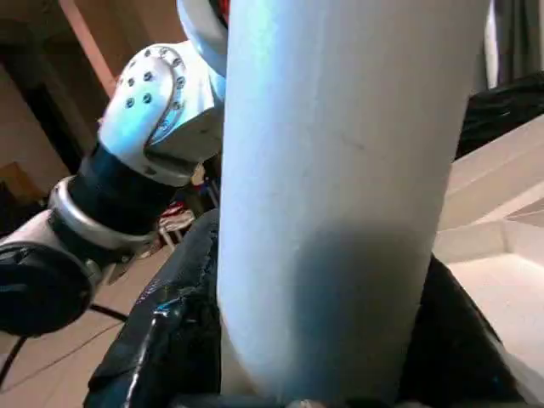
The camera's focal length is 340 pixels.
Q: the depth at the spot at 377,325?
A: 6.3 centimetres
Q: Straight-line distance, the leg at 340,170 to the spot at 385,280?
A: 2.3 centimetres
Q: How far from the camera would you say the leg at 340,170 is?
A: 5.2 centimetres
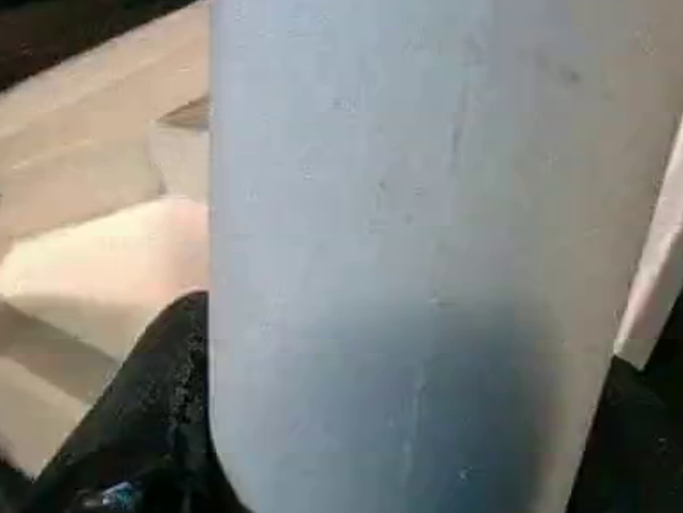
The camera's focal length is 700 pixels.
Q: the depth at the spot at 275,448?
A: 6.6 centimetres
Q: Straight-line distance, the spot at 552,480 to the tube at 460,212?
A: 3.1 centimetres
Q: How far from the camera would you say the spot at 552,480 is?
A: 6.8 centimetres
